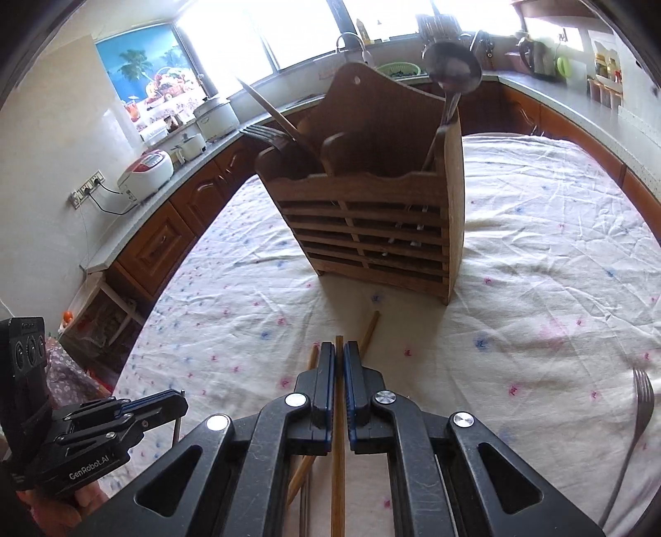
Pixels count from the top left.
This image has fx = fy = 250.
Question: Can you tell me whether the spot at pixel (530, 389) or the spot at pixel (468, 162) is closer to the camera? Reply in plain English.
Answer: Of the two, the spot at pixel (530, 389) and the spot at pixel (468, 162), the one nearest the camera is the spot at pixel (530, 389).

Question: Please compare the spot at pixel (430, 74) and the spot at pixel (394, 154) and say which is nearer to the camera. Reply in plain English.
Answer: Looking at the spot at pixel (430, 74) and the spot at pixel (394, 154), the camera sits closer to the spot at pixel (430, 74).

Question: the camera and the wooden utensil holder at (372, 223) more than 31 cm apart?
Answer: No

